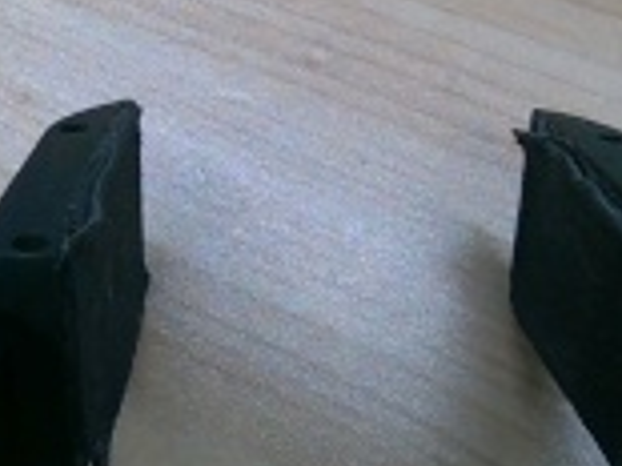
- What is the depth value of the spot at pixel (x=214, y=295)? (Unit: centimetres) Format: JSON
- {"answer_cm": 10.8}
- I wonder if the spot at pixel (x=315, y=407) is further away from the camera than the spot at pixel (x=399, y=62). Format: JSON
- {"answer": false}
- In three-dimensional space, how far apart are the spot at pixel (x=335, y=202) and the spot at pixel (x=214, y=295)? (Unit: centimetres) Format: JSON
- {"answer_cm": 2.0}
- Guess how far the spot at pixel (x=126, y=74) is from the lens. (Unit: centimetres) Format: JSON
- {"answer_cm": 12.0}
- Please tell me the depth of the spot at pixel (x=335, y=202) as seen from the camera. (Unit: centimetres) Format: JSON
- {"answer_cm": 11.4}
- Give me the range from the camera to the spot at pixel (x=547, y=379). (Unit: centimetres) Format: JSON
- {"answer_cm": 10.7}
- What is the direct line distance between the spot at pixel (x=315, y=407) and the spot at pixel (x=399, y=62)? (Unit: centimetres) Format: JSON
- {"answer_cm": 5.0}
